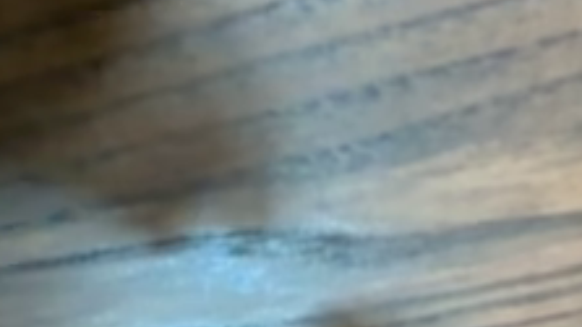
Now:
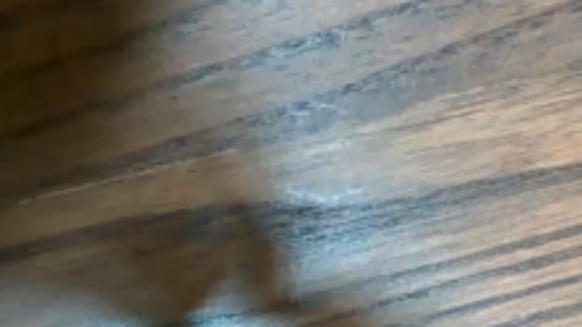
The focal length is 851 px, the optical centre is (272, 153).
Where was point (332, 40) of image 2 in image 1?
[374, 95]
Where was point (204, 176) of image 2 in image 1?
[255, 203]
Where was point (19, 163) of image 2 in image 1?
[99, 182]
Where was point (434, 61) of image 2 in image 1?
[459, 117]
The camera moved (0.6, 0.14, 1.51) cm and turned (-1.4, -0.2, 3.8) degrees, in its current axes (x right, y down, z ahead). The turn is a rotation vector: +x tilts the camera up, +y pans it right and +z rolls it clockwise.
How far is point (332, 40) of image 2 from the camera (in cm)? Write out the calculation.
Same point in image 1: (374, 95)
Lens distortion: small
With the camera's turn undone = (374, 95) rotated by (1.4, 0.2, -3.8) degrees = (372, 67)
Parallax in x = 372 - 332 = 40 px
Pixels from centre = 372 - 272 = 100 px
Depth = (focal length × move right - pixels from centre × move ahead) / parallax = (851 × 0.6 - 100 × 1.51) / 40 = (510.6 - 151) / 40 = 359.6 / 40 = 9.0 cm
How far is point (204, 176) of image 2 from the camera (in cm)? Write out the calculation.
Same point in image 1: (255, 203)
Lens distortion: small
With the camera's turn undone = (255, 203) rotated by (1.4, 0.2, -3.8) degrees = (261, 183)
Parallax in x = 261 - 204 = 57 px
Pixels from centre = 261 - 272 = -11 px
Depth = (focal length × move right - pixels from centre × move ahead) / parallax = (851 × 0.6 - (-11) × 1.51) / 57 = (510.6 - (-16.61)) / 57 = 527.21 / 57 = 9.2 cm
